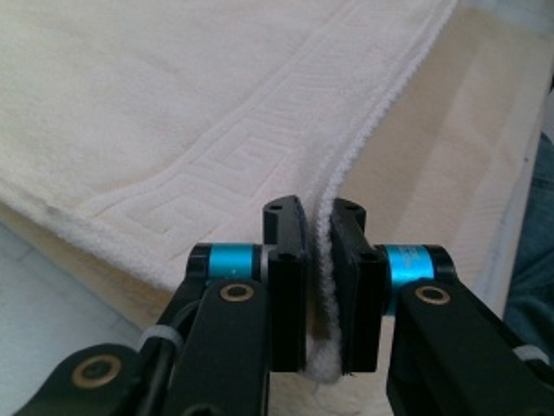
### whats closer to the camera the surface at column 212, row 81 or the surface at column 26, row 369
the surface at column 26, row 369

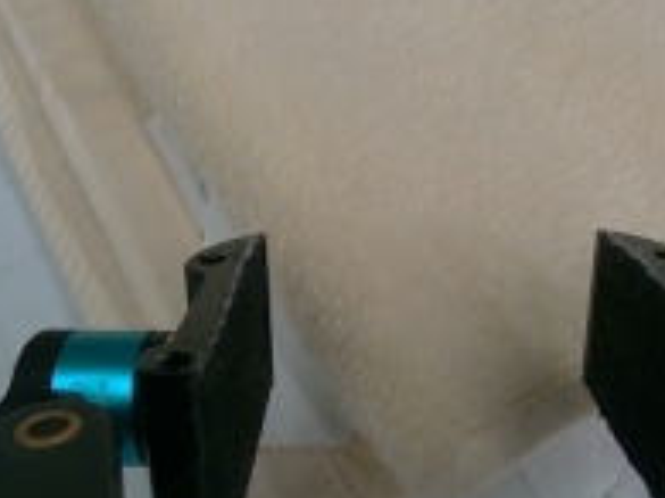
### whats closer to the camera the surface at column 342, row 267 or the surface at column 206, row 431
the surface at column 206, row 431

